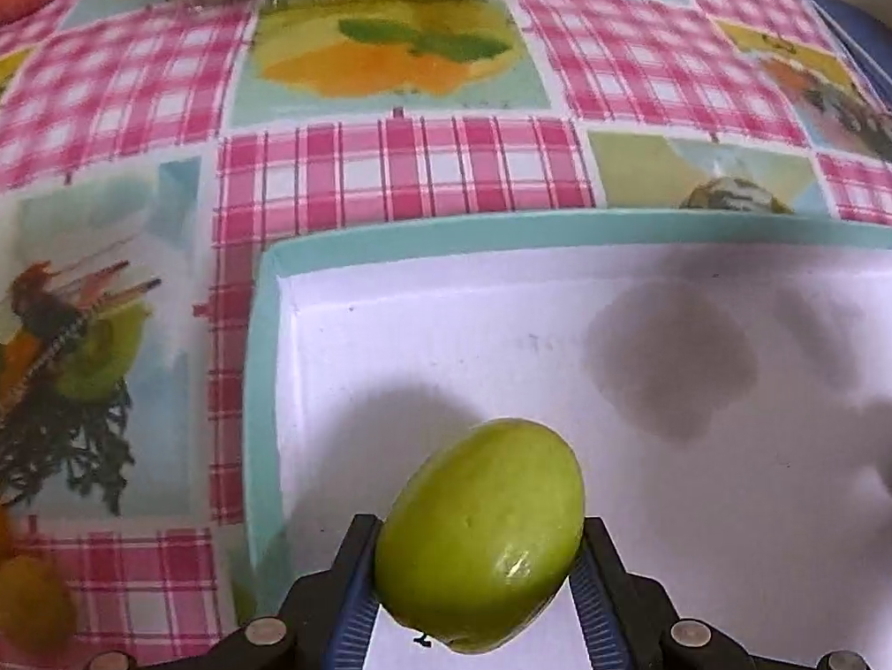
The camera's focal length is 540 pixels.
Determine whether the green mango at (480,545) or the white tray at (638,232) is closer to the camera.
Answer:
The green mango.
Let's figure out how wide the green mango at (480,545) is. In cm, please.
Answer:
3.6 centimeters.
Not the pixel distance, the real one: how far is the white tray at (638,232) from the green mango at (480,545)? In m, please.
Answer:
0.100 meters.
